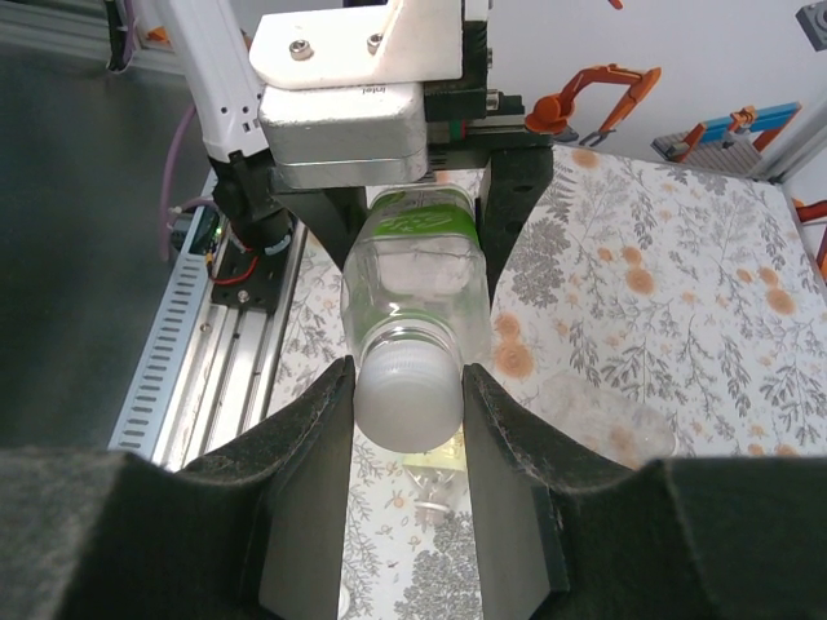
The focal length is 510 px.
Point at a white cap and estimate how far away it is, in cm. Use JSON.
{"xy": [408, 384], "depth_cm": 13.8}
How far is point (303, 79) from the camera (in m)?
0.125
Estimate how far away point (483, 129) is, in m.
0.179
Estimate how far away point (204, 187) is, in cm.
62.4
